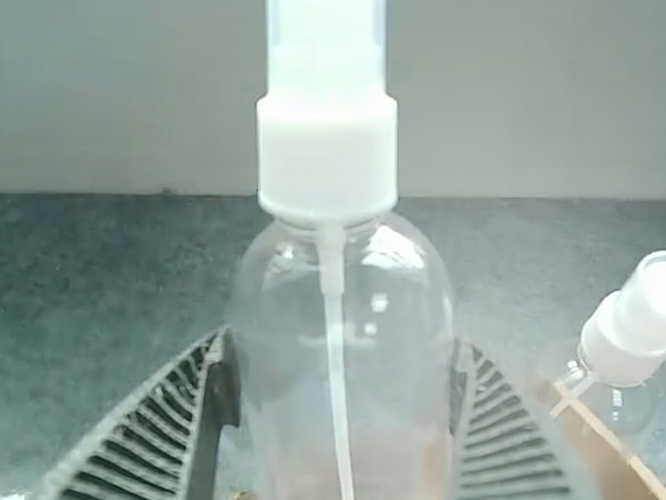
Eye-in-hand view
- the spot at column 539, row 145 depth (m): 0.404
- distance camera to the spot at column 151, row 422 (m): 0.098
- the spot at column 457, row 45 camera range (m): 0.349
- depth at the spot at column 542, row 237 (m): 0.401
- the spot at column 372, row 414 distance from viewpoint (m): 0.111
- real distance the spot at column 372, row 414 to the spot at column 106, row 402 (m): 0.211
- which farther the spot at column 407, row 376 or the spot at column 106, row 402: spot at column 106, row 402
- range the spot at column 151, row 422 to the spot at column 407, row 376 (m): 0.044
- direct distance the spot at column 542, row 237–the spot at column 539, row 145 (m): 0.061
